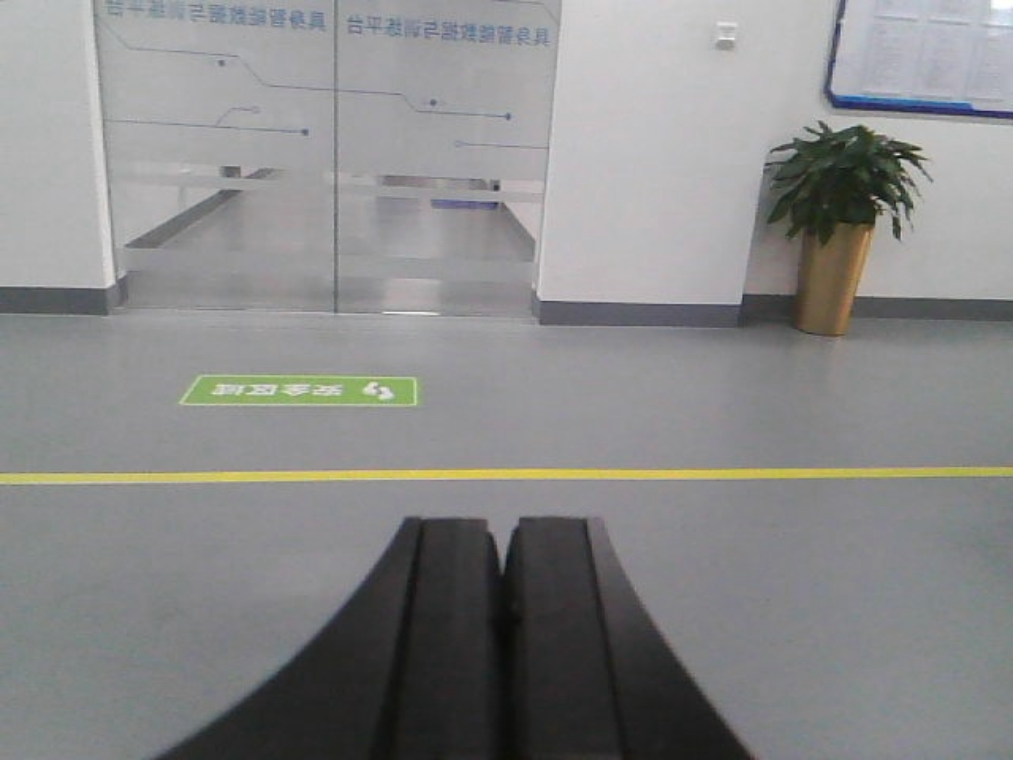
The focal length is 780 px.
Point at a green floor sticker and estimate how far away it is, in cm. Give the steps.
Location: (298, 390)
Edge pixels: (187, 390), (418, 390)
Size in pixels = 418 - 187 = 231 px
Real size ~ 76.7 cm
Distance = focal length * real size / size in pixels = 780 * 76.7 / 231 = 259.0 cm
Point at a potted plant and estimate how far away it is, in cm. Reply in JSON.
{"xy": [839, 220], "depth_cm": 343.7}
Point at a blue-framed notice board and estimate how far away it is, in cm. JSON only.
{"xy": [926, 56], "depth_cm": 363.3}
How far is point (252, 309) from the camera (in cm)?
345.0
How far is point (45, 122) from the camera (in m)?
3.064
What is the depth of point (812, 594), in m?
1.711
